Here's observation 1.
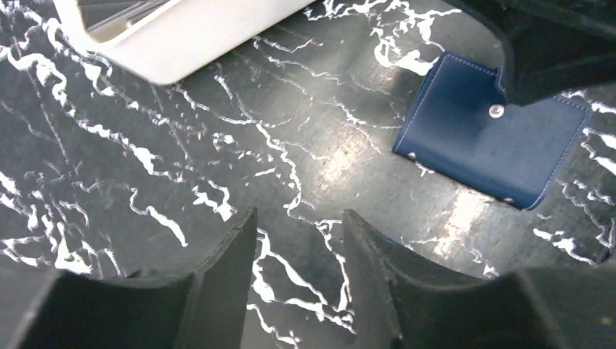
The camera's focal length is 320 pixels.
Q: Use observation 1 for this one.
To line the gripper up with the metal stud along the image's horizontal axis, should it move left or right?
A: right
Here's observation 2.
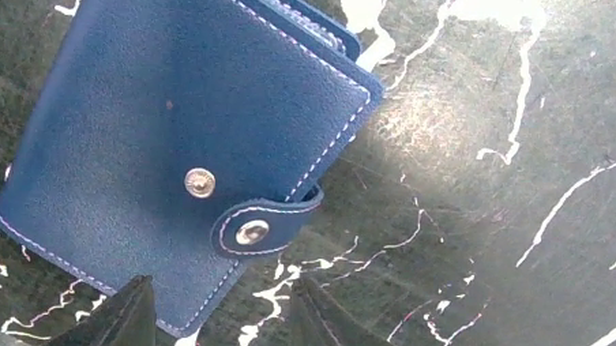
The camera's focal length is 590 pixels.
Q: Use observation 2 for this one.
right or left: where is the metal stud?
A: left
